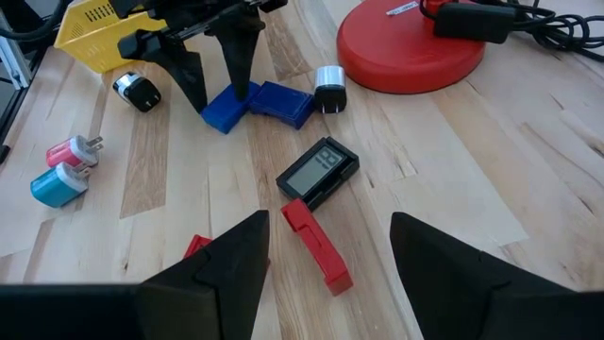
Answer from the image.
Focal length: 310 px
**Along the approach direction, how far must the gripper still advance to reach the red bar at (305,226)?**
3.3 inches

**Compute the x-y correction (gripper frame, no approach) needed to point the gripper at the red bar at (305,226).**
left 0.4 inches, down 1.9 inches

